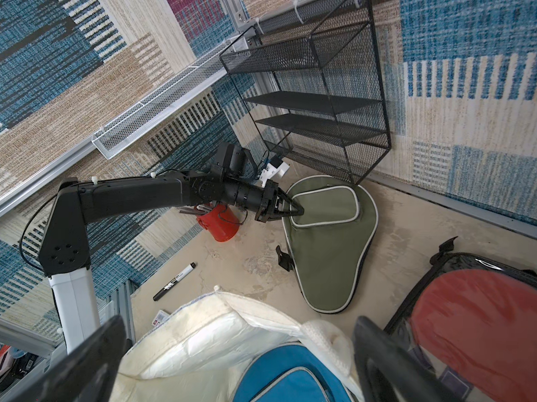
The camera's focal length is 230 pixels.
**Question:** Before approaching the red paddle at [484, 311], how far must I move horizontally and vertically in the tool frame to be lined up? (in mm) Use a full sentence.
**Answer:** The gripper should go 336 mm to the right and 180 mm down.

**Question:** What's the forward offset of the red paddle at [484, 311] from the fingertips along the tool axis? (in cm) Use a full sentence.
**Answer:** The fingertips would draw even with the red paddle at [484, 311] after a forward move of 16.1 cm.

